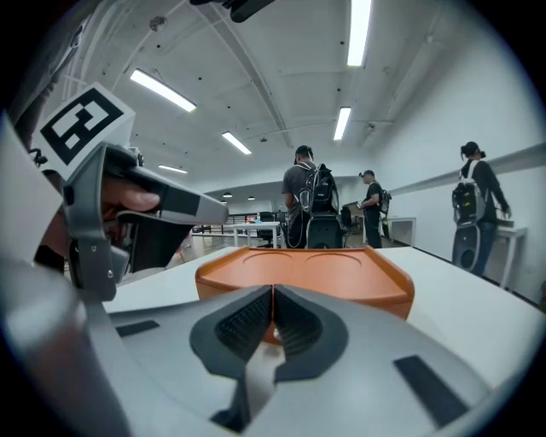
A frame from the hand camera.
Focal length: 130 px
- depth to the spot at pixel (171, 139) (m): 3.13
- depth of the spot at pixel (321, 141) (m): 3.74
- the spot at pixel (360, 229) distance from viewpoint (m): 4.60
- the spot at pixel (377, 124) depth (m): 2.23
- the spot at pixel (252, 161) depth estimate (m): 4.64
- the spot at pixel (382, 173) depth from viewpoint (m): 3.02
